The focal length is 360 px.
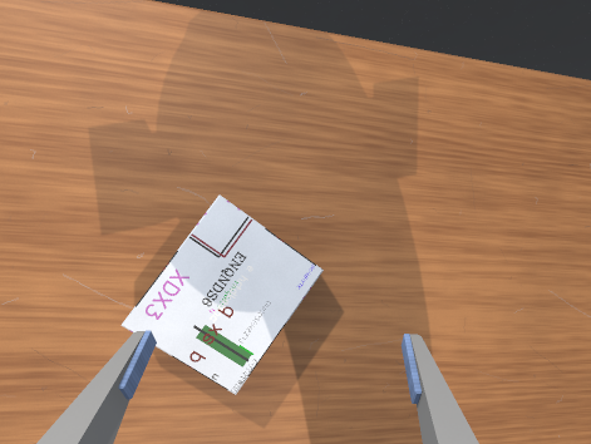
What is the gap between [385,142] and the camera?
0.749 feet

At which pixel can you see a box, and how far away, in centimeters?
(225, 295), 18.9 centimeters

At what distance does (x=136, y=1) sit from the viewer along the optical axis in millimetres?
211

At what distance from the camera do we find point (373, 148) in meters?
0.227

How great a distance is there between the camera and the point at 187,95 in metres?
0.213

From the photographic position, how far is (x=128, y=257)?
0.669 feet

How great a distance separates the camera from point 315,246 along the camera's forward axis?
0.719ft

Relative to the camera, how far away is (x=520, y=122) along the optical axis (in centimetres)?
24.3

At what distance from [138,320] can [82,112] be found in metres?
0.115

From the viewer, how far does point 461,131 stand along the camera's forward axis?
0.236 meters

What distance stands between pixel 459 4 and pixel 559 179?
24.95 inches

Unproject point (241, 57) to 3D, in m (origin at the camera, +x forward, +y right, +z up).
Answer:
(0.218, -0.030, 0.093)

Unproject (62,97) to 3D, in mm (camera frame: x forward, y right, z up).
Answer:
(203, -121, 64)
